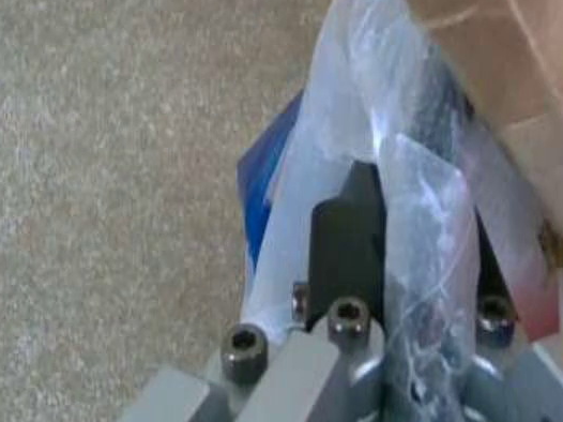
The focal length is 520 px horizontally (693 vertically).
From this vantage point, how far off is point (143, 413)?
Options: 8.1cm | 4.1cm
8.1cm
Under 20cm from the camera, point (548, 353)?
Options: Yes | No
Yes
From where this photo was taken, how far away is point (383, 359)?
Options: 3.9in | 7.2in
3.9in
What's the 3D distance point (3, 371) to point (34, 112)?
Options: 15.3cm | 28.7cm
15.3cm
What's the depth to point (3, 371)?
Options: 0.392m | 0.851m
0.392m
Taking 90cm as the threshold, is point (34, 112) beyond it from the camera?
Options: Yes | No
No
